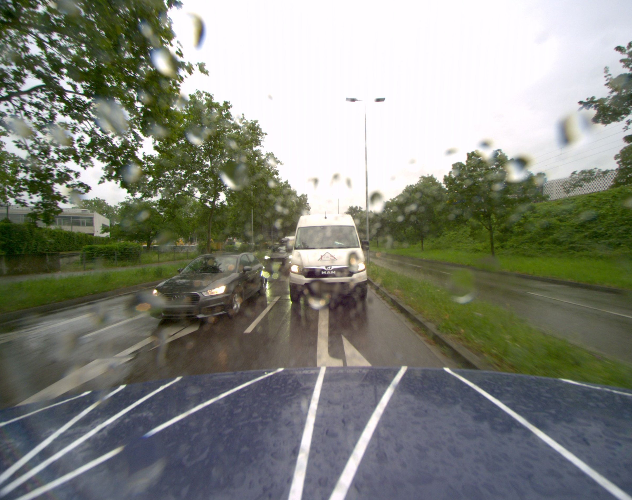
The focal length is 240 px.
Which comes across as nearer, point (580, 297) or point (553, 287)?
point (580, 297)

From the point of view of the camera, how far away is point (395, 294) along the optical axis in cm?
666

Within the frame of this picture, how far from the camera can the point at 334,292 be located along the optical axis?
5.86m

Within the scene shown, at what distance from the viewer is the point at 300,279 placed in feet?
18.9

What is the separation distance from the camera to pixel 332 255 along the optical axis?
6466mm

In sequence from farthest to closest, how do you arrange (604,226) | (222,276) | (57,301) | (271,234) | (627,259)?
(271,234) > (604,226) > (627,259) > (57,301) > (222,276)

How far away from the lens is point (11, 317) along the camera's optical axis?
610 cm

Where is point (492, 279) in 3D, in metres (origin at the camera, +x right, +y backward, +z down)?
(10.60, -14.08, 1.76)

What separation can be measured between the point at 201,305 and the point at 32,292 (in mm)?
8985

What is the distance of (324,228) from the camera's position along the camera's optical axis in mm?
7479

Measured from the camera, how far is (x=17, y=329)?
6.21 metres

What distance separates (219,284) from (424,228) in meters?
30.6

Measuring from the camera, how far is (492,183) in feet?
55.8

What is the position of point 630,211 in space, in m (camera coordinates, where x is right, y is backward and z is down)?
(22.62, -16.45, -2.79)

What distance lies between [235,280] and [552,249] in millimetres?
23870

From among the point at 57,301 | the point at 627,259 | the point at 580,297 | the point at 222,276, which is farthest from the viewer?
the point at 627,259

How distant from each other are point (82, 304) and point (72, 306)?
284mm

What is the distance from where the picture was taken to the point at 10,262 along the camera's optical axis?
14.5 meters

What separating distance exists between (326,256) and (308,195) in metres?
54.7

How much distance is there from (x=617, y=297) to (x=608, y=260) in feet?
29.6

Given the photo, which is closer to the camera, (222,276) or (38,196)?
(222,276)

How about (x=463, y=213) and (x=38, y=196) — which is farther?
(x=463, y=213)

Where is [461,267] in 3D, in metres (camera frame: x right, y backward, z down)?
(10.34, -16.70, 1.20)
